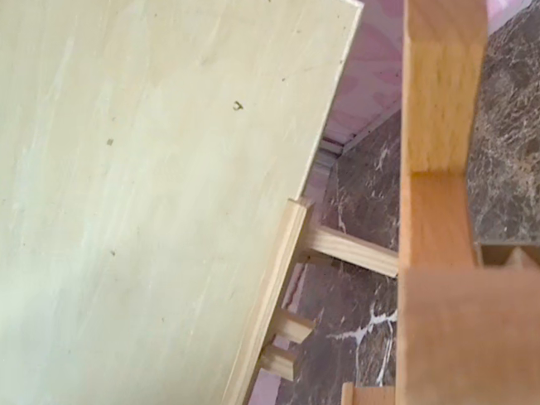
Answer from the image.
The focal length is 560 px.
How far away from the viewer does point column 136, row 398 sit? Reply in plain English.
=> The image puts point column 136, row 398 at a depth of 472 millimetres.
camera to point column 378, row 150 distance pls
Reply in plain English.
=> The camera is separated from point column 378, row 150 by 540 millimetres.
If you measured from the camera, would point column 272, row 0 or point column 225, row 303 be closer? Reply in plain English.
=> Comparing point column 272, row 0 and point column 225, row 303, the smaller distance from the camera belongs to point column 272, row 0.
Please tell me the depth of point column 306, row 249 as seen from the camera. Reply in plain English.
=> The range from the camera to point column 306, row 249 is 410 millimetres.
distance from camera to point column 149, row 69? Reply in plain English.
=> Relative to the camera, point column 149, row 69 sits at a depth of 413 millimetres.
Depth to point column 68, row 18, please. Reply in plain English.
=> The camera is separated from point column 68, row 18 by 427 millimetres.
How far apart are point column 272, row 0 and point column 378, row 150 in real space, point to point? Reply in plain English.
=> Measured point to point, point column 272, row 0 and point column 378, row 150 are 208 millimetres apart.
